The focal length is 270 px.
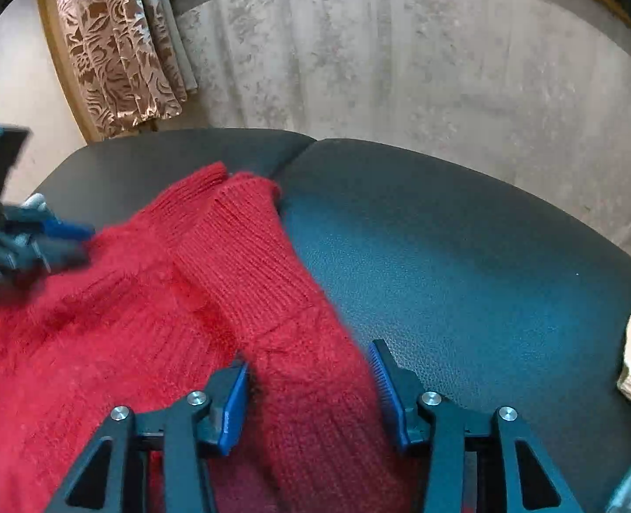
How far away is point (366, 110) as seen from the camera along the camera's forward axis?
434 mm

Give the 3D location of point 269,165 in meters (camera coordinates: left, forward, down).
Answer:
(0.043, 0.243, -0.086)

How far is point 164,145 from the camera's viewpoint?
332mm

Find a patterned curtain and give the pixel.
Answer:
(125, 51)

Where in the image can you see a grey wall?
(401, 64)

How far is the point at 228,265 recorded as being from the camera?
0.146m

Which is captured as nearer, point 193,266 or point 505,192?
point 193,266

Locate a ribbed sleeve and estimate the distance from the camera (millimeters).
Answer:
[260, 266], 145 millimeters

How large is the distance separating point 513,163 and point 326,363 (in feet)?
1.491

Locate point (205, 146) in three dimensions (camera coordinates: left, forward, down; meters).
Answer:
(0.134, 0.295, -0.138)

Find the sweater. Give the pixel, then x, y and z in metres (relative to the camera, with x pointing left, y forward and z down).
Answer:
(116,327), at (0.128, 0.135, 0.044)

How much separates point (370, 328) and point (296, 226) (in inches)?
3.47

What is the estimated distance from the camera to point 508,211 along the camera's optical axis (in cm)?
18.4

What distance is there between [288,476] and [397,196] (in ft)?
0.634

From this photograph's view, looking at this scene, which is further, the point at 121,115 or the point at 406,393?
the point at 121,115

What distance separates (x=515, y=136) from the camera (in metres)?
0.311

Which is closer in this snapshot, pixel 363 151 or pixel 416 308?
pixel 416 308

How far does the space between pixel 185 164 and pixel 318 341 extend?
262 mm

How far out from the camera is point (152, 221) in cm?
18.7

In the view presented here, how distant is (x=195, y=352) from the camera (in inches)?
4.85

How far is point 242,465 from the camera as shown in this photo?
0.085 meters
